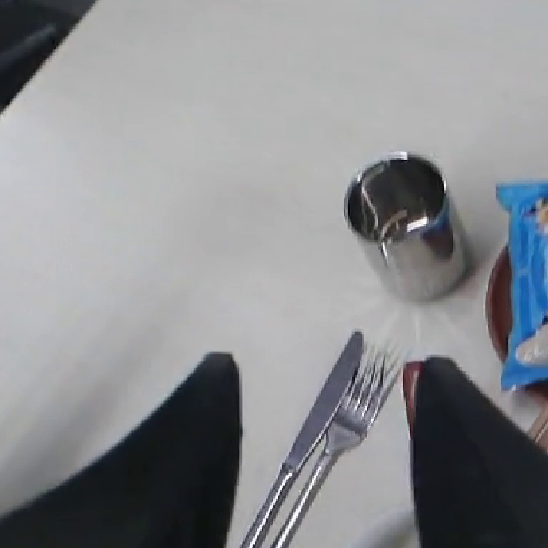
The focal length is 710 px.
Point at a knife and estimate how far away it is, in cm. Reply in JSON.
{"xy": [324, 410], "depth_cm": 47.0}
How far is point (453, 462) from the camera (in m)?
0.088
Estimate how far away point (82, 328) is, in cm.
59.0
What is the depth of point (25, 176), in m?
0.730
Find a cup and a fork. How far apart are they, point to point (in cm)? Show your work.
Cup: pixel (400, 213), depth: about 46.3 cm
Fork: pixel (371, 384), depth: about 46.8 cm
Difference in the image plane: about 11.4 cm
Depth difference = 46.8 - 46.3 = 0.5 cm
Total distance = sqrt(difference in the image plane^2 + depth difference^2) = sqrt(11.4^2 + 0.5^2) = 11.4 cm
